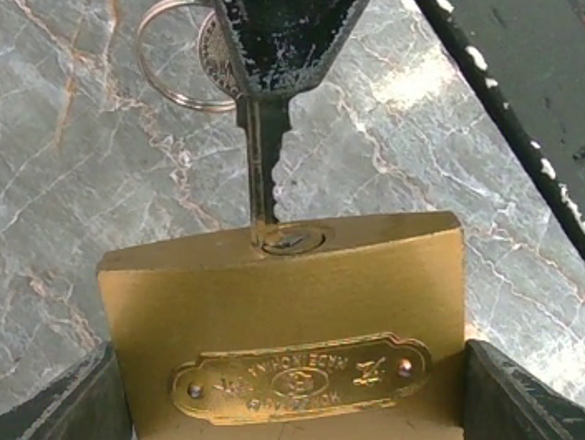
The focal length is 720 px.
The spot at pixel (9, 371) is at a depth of 19.3 centimeters.
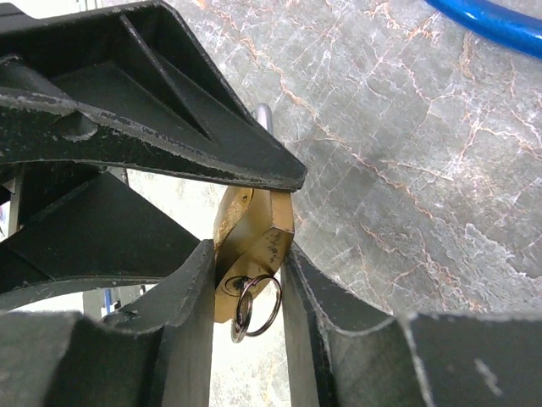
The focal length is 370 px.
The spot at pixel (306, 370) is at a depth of 6.8 centimeters.
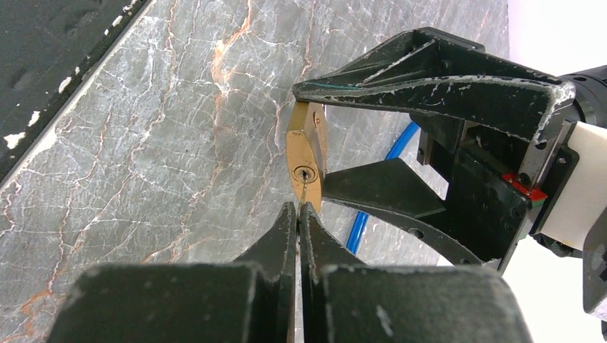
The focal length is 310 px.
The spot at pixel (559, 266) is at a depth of 59.1 centimeters.
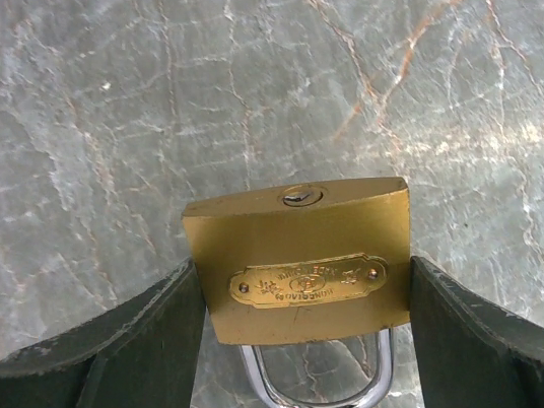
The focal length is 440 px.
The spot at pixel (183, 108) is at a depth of 21.1 centimeters.
